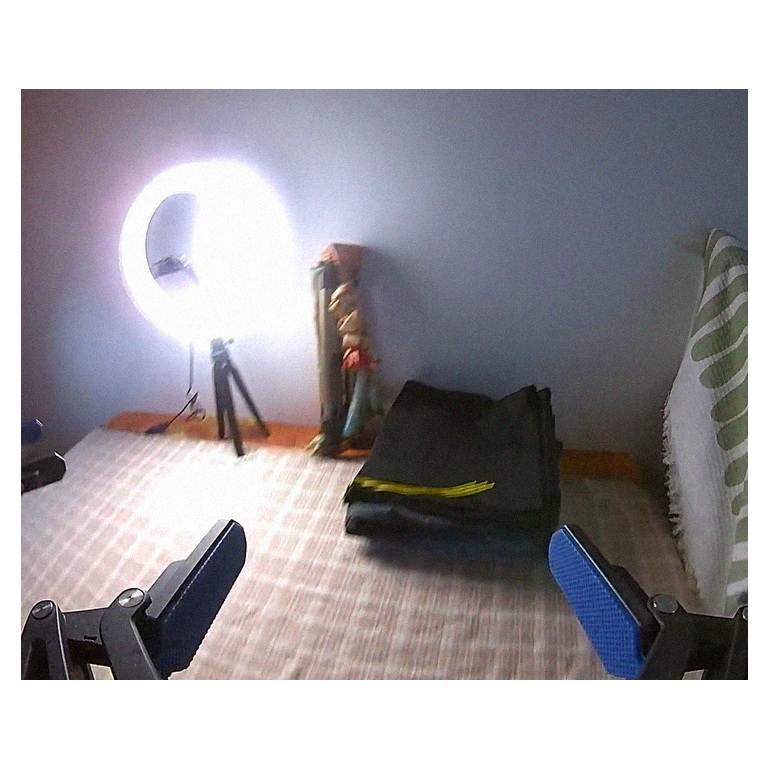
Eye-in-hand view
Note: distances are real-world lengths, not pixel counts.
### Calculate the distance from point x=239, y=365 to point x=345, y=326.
23.6 cm

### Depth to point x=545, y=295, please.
49.2 cm

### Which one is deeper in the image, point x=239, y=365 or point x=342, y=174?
point x=239, y=365

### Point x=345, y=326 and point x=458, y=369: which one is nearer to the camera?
point x=345, y=326

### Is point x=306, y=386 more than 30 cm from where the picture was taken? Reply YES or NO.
YES

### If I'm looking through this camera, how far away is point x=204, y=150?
44.2 cm

